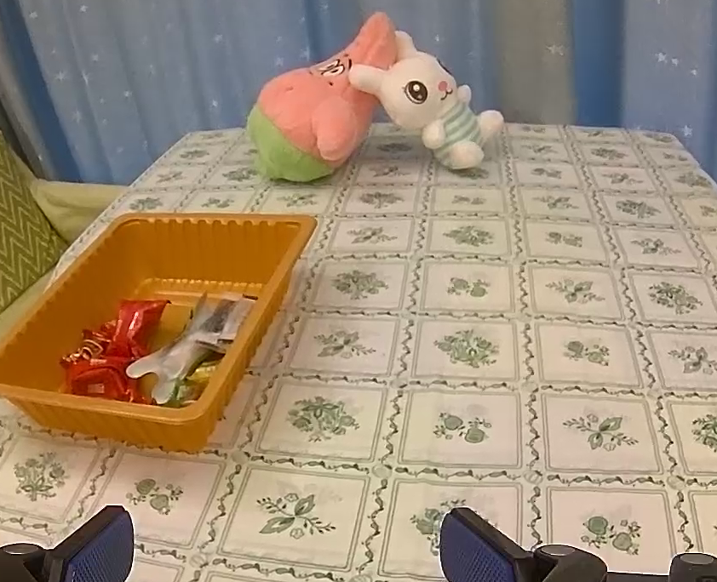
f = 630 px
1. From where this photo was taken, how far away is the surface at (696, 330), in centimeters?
~51.2 cm
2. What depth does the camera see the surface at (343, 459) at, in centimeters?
~42.6 cm
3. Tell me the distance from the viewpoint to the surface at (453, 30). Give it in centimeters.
~101.0 cm
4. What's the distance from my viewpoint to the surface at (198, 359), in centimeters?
~50.0 cm
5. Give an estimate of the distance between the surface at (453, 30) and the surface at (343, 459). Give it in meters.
~0.827 m
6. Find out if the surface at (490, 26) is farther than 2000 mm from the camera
no
